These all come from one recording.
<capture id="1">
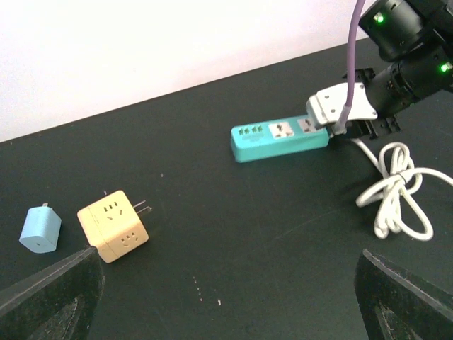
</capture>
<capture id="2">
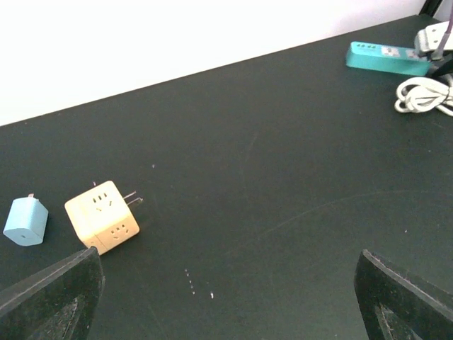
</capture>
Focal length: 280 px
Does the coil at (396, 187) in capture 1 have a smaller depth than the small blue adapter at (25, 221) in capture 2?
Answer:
no
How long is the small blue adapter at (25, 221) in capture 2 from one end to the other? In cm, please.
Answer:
5.8 cm
